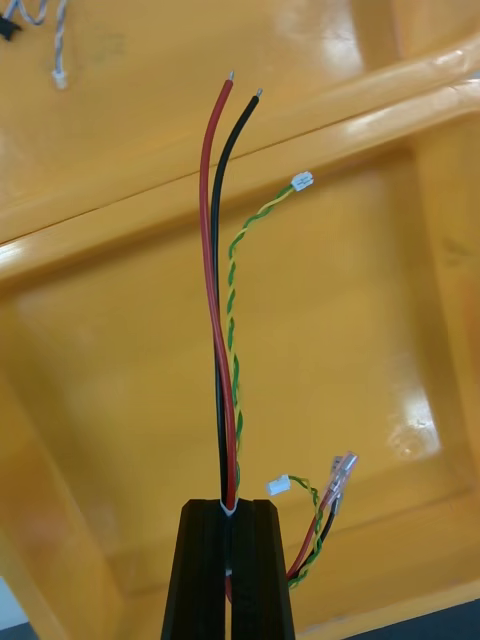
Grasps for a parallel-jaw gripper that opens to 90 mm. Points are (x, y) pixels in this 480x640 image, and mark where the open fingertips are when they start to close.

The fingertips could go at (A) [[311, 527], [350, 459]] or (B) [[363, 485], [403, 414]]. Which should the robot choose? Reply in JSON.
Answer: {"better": "A", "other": "misses"}

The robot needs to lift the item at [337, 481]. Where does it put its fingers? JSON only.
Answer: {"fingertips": [[282, 489], [350, 526]]}

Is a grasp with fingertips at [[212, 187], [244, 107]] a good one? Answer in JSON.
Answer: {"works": false, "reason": "slips"}

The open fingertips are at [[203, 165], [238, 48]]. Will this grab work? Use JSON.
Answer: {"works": true}

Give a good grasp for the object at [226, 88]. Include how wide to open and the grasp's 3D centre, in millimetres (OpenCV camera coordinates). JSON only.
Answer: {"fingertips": [[208, 153], [234, 62]], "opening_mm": 49, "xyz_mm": [-6, -117, 218]}

